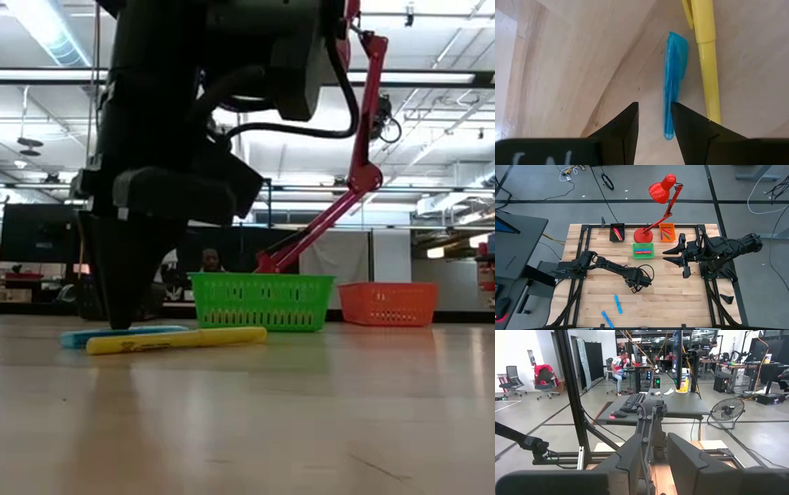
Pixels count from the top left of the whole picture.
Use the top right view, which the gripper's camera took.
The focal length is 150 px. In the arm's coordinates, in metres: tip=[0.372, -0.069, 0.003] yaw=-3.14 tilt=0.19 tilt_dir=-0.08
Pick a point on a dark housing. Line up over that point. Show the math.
Dark housing: at (541, 153)
Going straight down, the gripper lands at: (659, 98)
Offset right in the image ≈ -0.021 m
Offset up in the image ≈ 0.026 m, after correcting for the viewing angle (in raw pixels, the point is below the landing spot)
Image right, in the arm's axes = (cos(yaw), sin(yaw)) = (cos(-3.14), sin(-3.14)) = (-1.000, -0.002)
Image up, in the arm's axes = (-sin(yaw), cos(yaw)) = (0.002, -1.000)
Move = offset right · image right + offset up · image up = -0.021 · (-1.000, -0.002) + 0.026 · (0.002, -1.000) = (0.021, -0.026) m
Goal = tip + move = (0.372, -0.069) + (0.021, -0.026) = (0.393, -0.095) m
Length of the move = √(0.021² + (-0.026)²) = 0.033 m
Lined up before moving (within 0.02 m)? 0.033 ≥ 0.02, so no
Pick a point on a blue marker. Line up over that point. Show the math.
Blue marker: at (674, 82)
Going straight down, the gripper lands at: (659, 98)
Offset right in the image ≈ 0.011 m
Offset up in the image ≈ 0.017 m
Image right, in the arm's axes = (cos(yaw), sin(yaw)) = (cos(-3.14), sin(-3.14)) = (-1.000, -0.002)
Image up, in the arm's axes = (-sin(yaw), cos(yaw)) = (0.002, -1.000)
Move = offset right · image right + offset up · image up = 0.011 · (-1.000, -0.002) + 0.017 · (0.002, -1.000) = (-0.011, -0.017) m
Goal = tip + move = (0.372, -0.069) + (-0.011, -0.017) = (0.361, -0.086) m
Length of the move = √((-0.011)² + (-0.017)²) = 0.02025 m
Lined up before moving (within 0.02 m)? 0.02025 ≥ 0.02, so no
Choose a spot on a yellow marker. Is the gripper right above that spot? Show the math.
Yellow marker: at (707, 60)
Going straight down, the gripper lands at: (659, 98)
Offset right in the image ≈ 0.032 m
Offset up in the image ≈ 0.036 m
Image right, in the arm's axes = (cos(yaw), sin(yaw)) = (cos(-3.14), sin(-3.14)) = (-1.000, -0.002)
Image up, in the arm's axes = (-sin(yaw), cos(yaw)) = (0.002, -1.000)
Move = offset right · image right + offset up · image up = 0.032 · (-1.000, -0.002) + 0.036 · (0.002, -1.000) = (-0.032, -0.036) m
Goal = tip + move = (0.372, -0.069) + (-0.032, -0.036) = (0.340, -0.105) m
Length of the move = √((-0.032)² + (-0.036)²) = 0.048 m
Lined up (within 0.02 m)? 0.048 ≥ 0.02, so no
